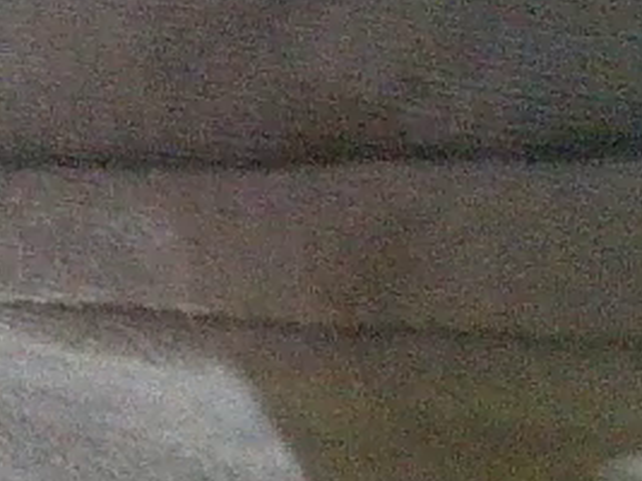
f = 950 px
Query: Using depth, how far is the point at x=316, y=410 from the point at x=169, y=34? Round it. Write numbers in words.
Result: Three centimetres
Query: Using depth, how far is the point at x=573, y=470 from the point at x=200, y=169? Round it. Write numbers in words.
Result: Four centimetres
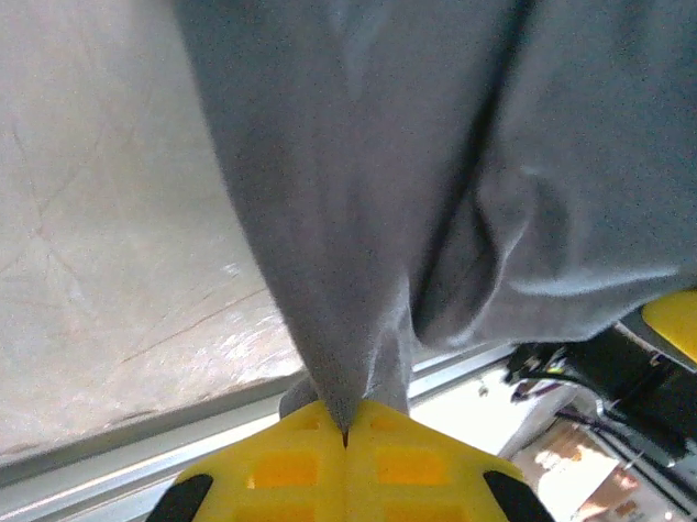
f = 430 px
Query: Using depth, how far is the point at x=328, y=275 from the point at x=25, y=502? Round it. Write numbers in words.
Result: Twelve centimetres
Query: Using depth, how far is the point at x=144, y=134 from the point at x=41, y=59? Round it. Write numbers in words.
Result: Two centimetres
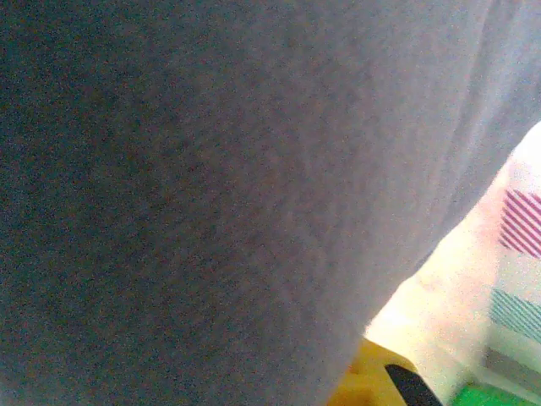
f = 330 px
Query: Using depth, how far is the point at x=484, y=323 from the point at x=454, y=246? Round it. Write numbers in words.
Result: Twenty-seven centimetres
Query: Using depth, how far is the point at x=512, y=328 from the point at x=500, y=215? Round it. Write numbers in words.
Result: Twenty-five centimetres
